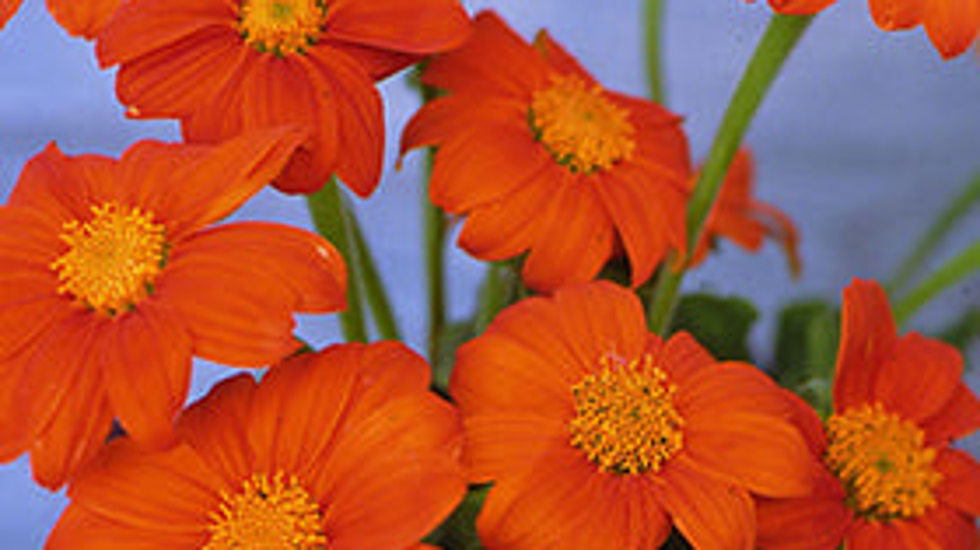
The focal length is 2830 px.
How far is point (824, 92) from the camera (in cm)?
83.3
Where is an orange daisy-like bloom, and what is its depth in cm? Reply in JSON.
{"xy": [274, 548], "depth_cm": 46.3}
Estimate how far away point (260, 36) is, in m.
0.479
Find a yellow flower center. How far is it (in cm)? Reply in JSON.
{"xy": [267, 537], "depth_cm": 46.3}
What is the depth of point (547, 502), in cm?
46.9
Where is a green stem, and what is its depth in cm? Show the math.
Location: (726, 148)
Opposite edges: (652, 327), (785, 15)
Size in pixels = √((785 − 652)² + (327 − 15)²) = 339 px
Actual size ≈ 6.2 cm
Distance from the camera = focal length × actual size / size in pixels = 2830 × 6.2 / 339 = 51.8 cm
